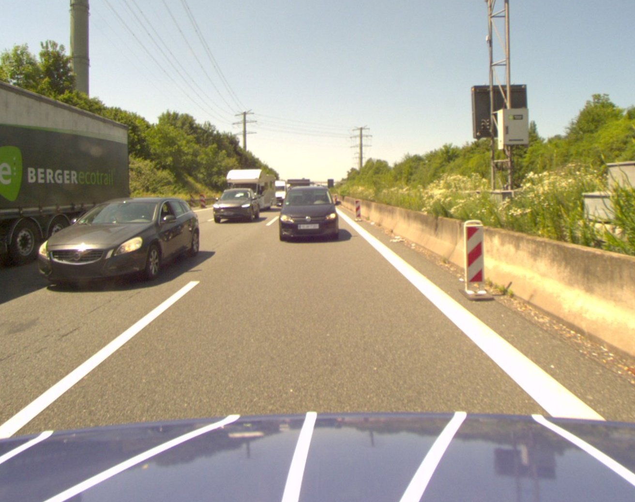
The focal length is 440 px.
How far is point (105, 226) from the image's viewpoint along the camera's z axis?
365 inches

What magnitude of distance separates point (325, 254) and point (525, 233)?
5.79 m

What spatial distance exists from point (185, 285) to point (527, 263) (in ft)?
18.0

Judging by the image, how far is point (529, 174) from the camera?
50.4 meters

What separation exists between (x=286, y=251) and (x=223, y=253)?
5.48ft

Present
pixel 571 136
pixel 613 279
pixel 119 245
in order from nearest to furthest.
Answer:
pixel 613 279, pixel 119 245, pixel 571 136

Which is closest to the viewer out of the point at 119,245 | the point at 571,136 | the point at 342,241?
the point at 119,245

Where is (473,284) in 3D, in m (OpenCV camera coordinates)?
(2.08, 0.43, 6.01)

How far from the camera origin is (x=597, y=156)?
38.9 m

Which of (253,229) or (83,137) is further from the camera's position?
(253,229)

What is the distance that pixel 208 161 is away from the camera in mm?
75259

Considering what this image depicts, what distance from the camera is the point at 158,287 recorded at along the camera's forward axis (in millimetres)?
7789

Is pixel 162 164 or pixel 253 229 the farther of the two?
pixel 162 164

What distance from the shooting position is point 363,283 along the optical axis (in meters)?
7.69

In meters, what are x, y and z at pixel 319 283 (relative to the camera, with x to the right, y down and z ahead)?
(0.03, 0.54, 7.78)

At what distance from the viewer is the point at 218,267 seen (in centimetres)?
958

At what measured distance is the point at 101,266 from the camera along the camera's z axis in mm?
6910

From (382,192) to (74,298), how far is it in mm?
15238

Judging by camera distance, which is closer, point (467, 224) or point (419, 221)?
point (467, 224)

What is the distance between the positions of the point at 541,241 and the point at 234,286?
4884 mm

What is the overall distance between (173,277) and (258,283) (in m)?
2.00

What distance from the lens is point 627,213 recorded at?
172 inches

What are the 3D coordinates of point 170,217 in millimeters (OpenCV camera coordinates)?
(-3111, -736, 9240)
